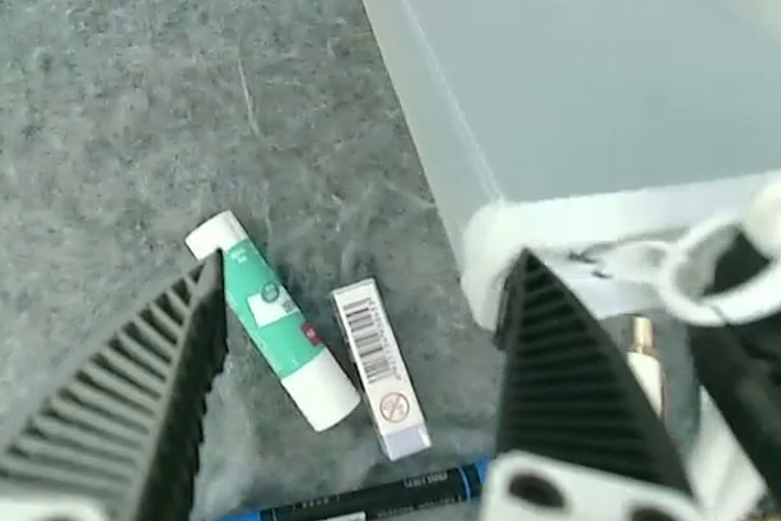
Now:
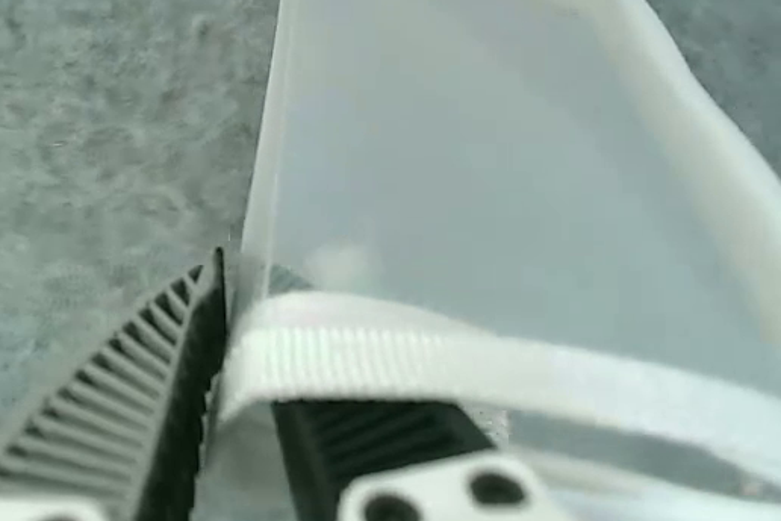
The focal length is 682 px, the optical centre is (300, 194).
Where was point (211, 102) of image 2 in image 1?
[71, 125]
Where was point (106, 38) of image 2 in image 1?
out of view
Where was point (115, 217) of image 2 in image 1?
[8, 252]
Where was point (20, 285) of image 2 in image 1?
out of view
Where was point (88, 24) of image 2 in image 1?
out of view
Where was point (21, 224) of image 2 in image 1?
out of view
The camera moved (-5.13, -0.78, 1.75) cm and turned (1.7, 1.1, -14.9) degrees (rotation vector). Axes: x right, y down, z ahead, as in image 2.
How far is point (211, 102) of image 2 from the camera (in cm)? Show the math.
Same point in image 1: (71, 125)
Lens distortion: small
Corrected for the turn = (71, 125) rotated by (-1.7, -1.1, 14.9) degrees = (80, 86)
Shift in x = 80 − 211 = -131 px
Pixels from centre = 80 − 300 = -220 px
Depth = (focal length × move right − pixels from centre × move ahead) / shift = (682 × (-5.13) − (-220) × 1.75) / (-131) = (-3498.66 − (-385)) / (-131) = -3113.66 / (-131) = 23.8 cm
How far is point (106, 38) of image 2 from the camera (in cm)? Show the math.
Same point in image 1: out of view, so can't triangulate
Depth by eye ≈ 24.0 cm
